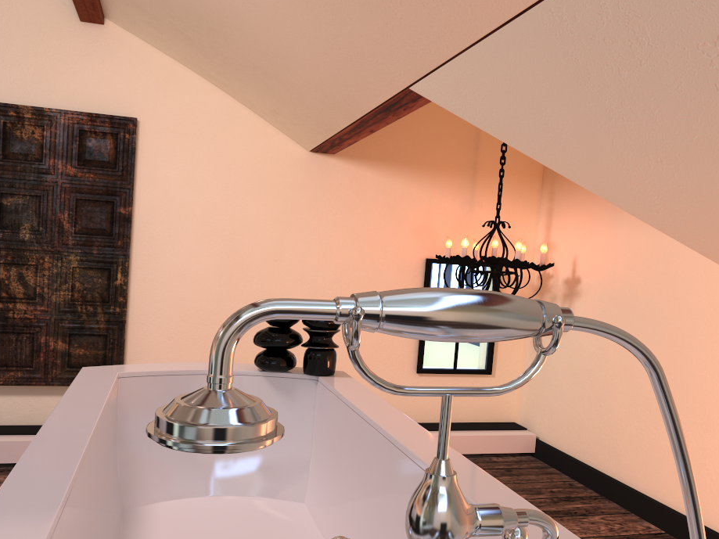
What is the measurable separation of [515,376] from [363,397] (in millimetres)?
2301

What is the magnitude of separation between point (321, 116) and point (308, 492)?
1569 millimetres

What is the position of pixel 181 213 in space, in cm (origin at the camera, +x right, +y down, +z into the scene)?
(-88, -27, 343)

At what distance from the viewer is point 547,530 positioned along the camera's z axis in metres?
0.43

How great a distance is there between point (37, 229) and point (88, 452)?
7.23ft

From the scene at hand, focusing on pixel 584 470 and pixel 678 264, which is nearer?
pixel 678 264

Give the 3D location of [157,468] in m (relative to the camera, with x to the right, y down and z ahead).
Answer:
(-0.59, 0.59, 2.02)

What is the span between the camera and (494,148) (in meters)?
3.87

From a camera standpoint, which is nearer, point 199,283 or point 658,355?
point 658,355

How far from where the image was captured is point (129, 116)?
3360 mm

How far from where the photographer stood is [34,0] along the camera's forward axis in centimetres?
326

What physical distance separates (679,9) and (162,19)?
2317 millimetres

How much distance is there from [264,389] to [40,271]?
1624mm

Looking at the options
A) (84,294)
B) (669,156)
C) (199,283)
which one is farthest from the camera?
(199,283)

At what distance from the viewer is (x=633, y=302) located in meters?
3.09

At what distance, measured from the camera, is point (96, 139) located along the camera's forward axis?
10.7 ft

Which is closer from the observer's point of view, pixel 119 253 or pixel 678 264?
pixel 678 264

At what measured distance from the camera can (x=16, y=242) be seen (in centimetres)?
318

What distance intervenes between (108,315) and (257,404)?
3.15 metres

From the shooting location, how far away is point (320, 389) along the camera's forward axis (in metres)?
2.10

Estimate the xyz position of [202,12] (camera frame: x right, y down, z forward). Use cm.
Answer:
(-58, -94, 259)

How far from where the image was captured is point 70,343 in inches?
129

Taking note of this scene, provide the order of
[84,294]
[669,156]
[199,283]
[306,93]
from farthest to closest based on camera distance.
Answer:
[199,283]
[84,294]
[306,93]
[669,156]
